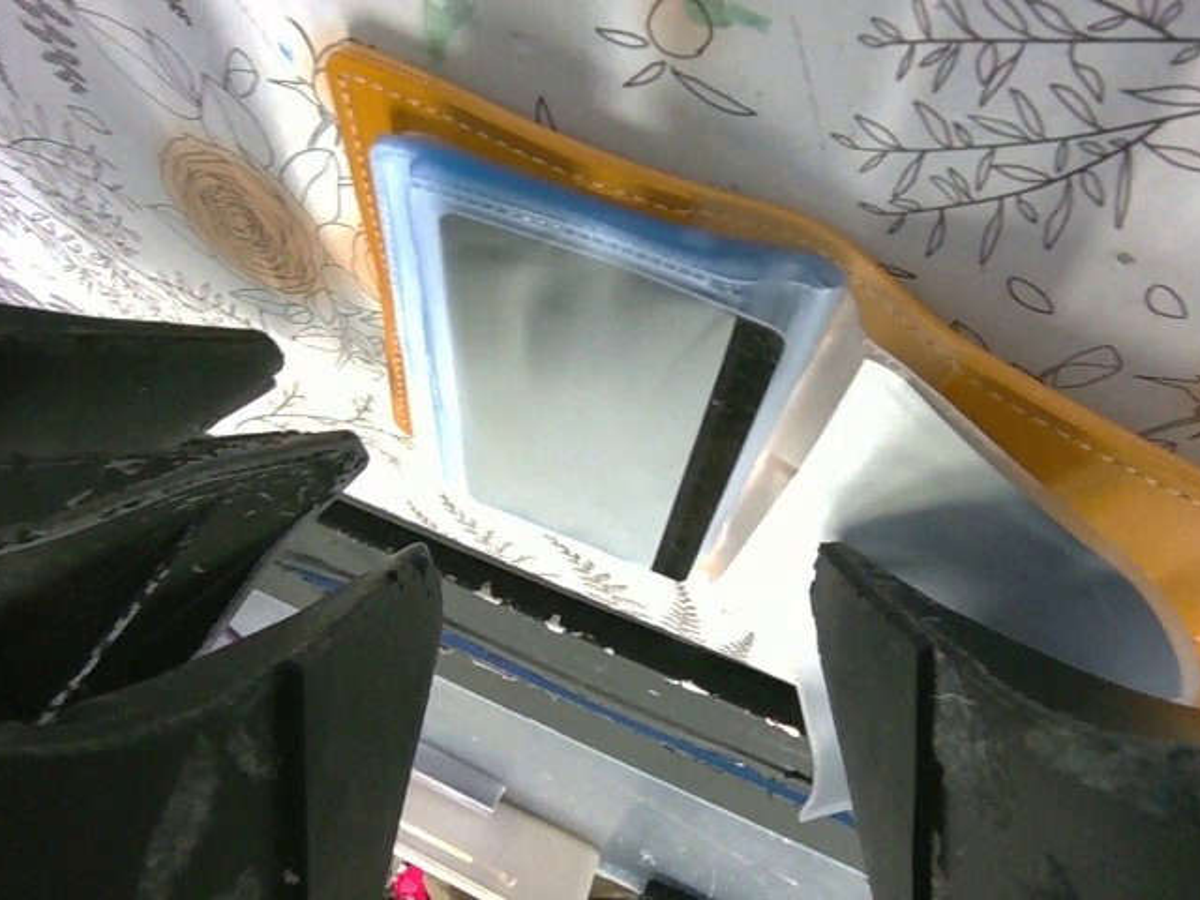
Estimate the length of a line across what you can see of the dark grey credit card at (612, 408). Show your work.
Physical size ≈ 5.4 cm
Edges: (450, 345), (737, 457)
Size in the image = √((737 - 450)² + (457 - 345)²) = 308 px
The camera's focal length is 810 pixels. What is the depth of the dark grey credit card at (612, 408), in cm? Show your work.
Depth = focal length × physical size / size in the image = 810 × 5.4 / 308 = 14.2 cm
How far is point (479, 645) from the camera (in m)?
0.332
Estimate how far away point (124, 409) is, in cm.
17.2
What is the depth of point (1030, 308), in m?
0.109
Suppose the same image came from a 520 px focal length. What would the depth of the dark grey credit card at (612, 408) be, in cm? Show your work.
Depth = focal length × physical size / size in the image = 520 × 5.4 / 308 = 9.1 cm
